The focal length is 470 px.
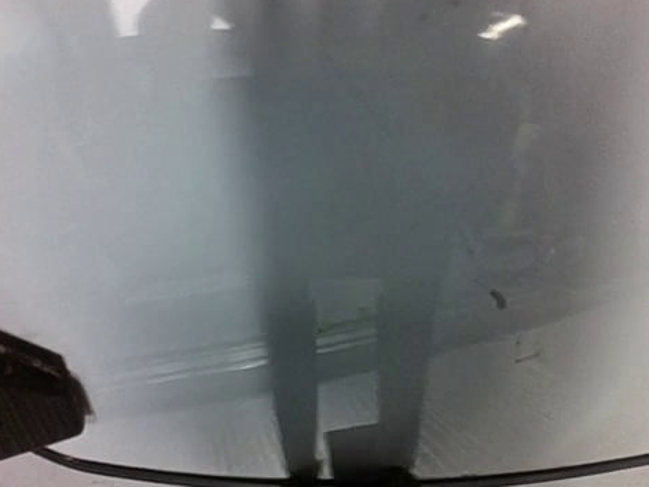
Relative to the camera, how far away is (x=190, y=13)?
45 mm

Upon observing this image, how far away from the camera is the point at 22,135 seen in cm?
5.2

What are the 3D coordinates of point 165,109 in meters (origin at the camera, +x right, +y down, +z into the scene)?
(-0.018, -0.016, 0.051)

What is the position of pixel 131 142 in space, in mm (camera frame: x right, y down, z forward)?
(-24, -12, 54)

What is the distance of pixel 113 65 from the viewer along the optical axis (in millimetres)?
48

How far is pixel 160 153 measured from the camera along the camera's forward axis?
2.14 inches

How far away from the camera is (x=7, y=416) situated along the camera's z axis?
0.203 ft

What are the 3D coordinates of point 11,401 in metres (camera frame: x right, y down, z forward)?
(-0.050, 0.024, 0.061)

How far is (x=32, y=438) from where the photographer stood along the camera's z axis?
67 millimetres

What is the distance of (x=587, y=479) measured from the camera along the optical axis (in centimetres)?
12.1

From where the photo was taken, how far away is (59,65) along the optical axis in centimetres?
4.8

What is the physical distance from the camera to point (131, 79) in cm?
4.9
